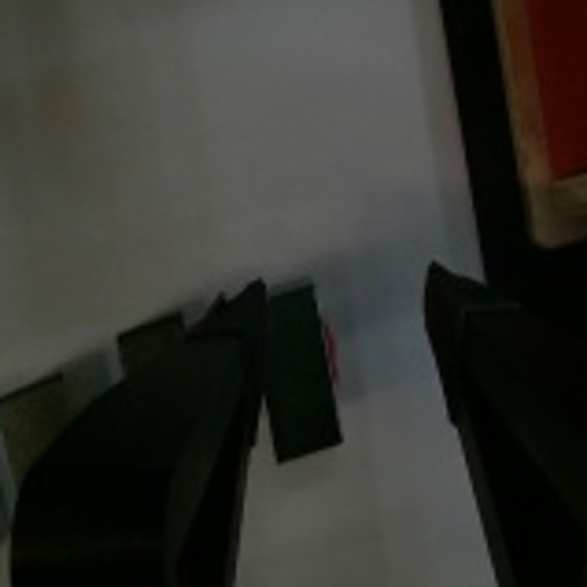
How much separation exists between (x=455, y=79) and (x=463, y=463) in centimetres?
10.5

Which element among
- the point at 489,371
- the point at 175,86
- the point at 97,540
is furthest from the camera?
the point at 175,86

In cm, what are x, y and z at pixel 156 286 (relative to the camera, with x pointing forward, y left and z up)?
(21.0, 4.9, 0.2)

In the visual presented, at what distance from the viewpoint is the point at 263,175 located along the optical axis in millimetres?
208

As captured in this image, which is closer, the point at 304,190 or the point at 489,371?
the point at 489,371

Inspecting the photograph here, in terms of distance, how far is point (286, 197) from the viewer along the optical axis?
0.208 metres

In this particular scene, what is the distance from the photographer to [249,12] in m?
0.204

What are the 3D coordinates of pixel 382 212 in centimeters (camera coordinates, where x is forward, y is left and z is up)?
(20.7, -3.2, 2.2)

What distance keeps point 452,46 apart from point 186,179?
10.3cm

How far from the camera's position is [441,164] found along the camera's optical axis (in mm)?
205

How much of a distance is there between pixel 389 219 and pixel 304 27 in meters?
0.060

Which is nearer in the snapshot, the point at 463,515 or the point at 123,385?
the point at 123,385

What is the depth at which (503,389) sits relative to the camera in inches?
4.09

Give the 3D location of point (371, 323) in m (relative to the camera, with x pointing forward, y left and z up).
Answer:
(0.210, -0.028, -0.008)

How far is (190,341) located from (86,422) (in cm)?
2.8

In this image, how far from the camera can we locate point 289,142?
20.7 cm

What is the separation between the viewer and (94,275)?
0.210 m

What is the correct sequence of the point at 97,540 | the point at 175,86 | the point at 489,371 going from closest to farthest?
the point at 97,540
the point at 489,371
the point at 175,86

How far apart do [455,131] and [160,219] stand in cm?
10.9

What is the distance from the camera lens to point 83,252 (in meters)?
0.210

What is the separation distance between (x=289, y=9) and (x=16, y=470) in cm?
15.7

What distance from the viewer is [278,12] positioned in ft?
0.669
